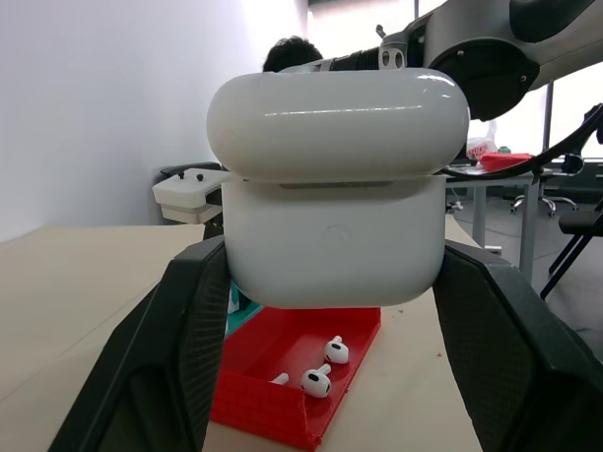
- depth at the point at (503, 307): 6.5 centimetres
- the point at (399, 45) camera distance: 25.9 centimetres
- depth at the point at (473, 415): 7.4 centimetres
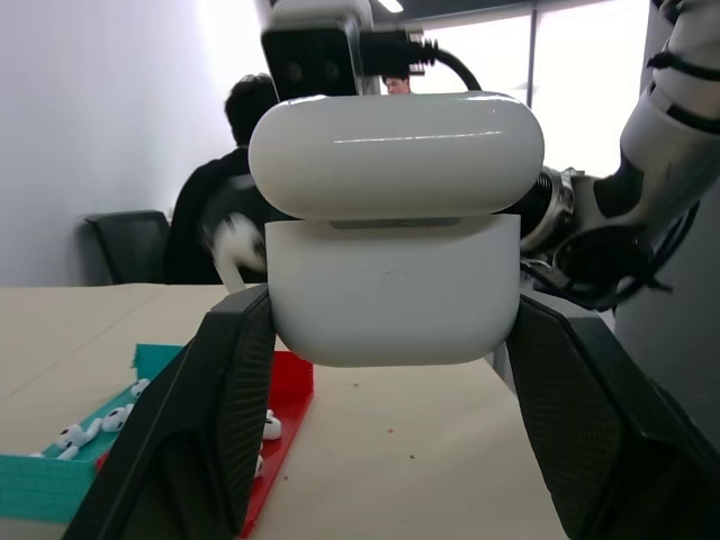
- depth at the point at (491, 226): 8.5 centimetres
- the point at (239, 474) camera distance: 6.9 centimetres
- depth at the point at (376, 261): 8.6 centimetres
